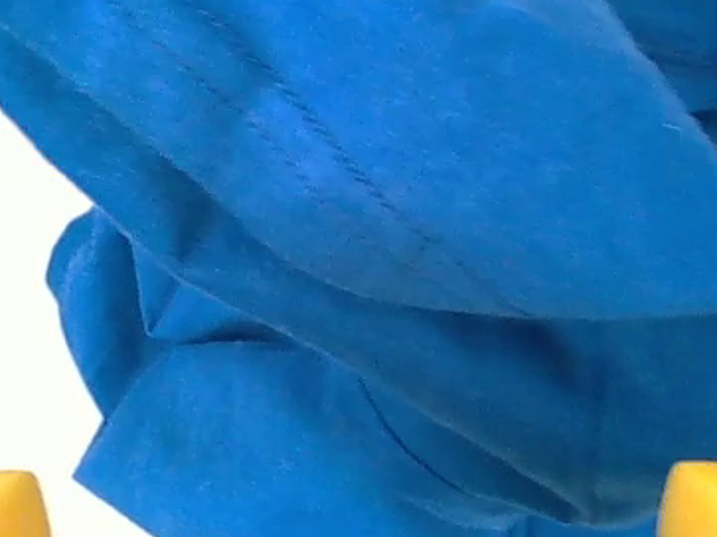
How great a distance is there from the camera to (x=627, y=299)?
3.60 inches

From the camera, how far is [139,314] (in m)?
0.259

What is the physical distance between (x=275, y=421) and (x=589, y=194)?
0.121 metres

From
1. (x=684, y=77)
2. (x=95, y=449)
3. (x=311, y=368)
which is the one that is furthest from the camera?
(x=95, y=449)

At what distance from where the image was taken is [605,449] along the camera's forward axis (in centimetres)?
11.6

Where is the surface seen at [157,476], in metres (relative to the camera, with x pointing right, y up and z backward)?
(-0.057, -0.059, -0.222)

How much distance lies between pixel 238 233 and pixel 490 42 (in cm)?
4.8

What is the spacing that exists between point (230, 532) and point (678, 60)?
17.4cm

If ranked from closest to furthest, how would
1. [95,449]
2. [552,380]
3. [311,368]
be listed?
1. [552,380]
2. [311,368]
3. [95,449]

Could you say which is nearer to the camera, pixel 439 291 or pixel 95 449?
pixel 439 291

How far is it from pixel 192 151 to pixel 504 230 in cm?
4.0

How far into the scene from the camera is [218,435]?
0.205 m

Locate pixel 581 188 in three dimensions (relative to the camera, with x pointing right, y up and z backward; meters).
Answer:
(0.026, 0.009, -0.090)

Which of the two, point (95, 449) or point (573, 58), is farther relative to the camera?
point (95, 449)

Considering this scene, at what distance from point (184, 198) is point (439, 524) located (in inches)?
3.68

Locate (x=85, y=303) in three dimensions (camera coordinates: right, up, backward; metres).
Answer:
(-0.091, -0.011, -0.259)

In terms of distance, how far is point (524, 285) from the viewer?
9.4 centimetres

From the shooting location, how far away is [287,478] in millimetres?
183

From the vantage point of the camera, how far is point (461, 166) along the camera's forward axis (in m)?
0.092

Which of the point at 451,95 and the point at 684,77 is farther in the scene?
the point at 684,77

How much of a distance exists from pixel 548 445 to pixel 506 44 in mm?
61

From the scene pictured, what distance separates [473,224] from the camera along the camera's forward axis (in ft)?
0.304

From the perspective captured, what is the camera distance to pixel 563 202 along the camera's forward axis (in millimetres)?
91
